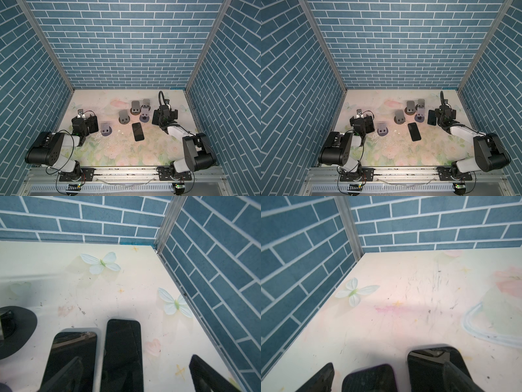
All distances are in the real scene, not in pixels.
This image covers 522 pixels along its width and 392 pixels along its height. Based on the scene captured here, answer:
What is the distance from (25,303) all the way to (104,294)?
151 mm

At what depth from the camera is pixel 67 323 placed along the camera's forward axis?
21.6 cm

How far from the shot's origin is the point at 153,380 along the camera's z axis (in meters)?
0.19

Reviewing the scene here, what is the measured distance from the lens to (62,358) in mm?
177

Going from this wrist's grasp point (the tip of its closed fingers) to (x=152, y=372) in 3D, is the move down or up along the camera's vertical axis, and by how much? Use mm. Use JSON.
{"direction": "down", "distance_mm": 83}

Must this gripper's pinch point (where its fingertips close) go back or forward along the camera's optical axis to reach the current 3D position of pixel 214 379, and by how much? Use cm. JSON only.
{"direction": "back", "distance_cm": 3.0}

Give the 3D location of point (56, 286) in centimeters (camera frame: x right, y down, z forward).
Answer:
(-16.7, -1.6, 25.6)

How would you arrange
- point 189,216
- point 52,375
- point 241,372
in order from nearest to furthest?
point 52,375, point 241,372, point 189,216

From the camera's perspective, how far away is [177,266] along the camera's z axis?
17.10 inches

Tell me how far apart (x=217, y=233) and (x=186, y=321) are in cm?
23.3

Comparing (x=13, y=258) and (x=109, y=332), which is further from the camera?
(x=13, y=258)

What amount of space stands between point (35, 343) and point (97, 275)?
0.18 metres

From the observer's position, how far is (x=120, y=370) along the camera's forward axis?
0.602ft

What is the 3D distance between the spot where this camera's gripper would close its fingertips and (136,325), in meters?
0.14

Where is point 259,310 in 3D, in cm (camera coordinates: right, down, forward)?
(27.7, 3.1, 22.5)

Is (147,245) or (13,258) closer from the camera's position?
(13,258)

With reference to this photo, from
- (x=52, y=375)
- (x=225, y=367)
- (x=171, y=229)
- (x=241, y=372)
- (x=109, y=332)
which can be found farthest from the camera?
(x=171, y=229)

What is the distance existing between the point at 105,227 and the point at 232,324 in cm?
46.2

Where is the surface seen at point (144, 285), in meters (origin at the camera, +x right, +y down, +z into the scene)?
(0.042, -0.021, 0.322)

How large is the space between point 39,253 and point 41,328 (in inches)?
7.86

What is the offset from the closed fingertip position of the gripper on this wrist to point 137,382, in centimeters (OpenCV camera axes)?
(1.0, 8.5, 8.7)

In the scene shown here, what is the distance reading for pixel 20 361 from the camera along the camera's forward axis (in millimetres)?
171

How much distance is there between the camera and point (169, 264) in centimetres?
47.2

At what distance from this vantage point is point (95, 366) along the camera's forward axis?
0.589 feet

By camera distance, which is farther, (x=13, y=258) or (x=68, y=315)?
(x=13, y=258)

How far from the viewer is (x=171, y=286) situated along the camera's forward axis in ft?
1.14

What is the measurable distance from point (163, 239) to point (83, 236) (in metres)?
0.31
